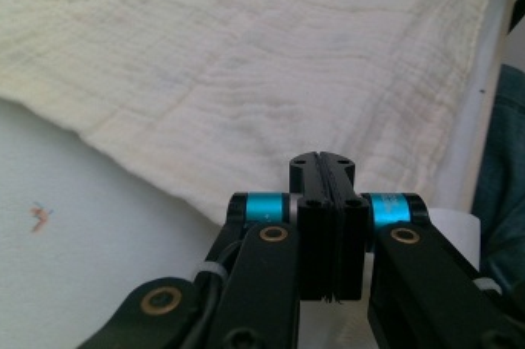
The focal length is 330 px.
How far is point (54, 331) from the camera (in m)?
0.108
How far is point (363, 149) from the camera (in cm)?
15.7
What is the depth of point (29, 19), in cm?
19.9
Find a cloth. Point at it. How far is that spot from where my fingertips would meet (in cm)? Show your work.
Where the fingertips would meet: pixel (314, 187), depth ≈ 11.4 cm
Cloth: pixel (230, 74), depth ≈ 18.2 cm
Forward = object depth − fingertip depth = 18.2 − 11.4 = 6.8 cm
Right of the fingertips ≈ -4.0 cm
Down from the fingertips ≈ -5.7 cm
Distance = √(forward² + right² + down²) = √(6.8² + (-4.0)² + (-5.7)²) = 9.7 cm
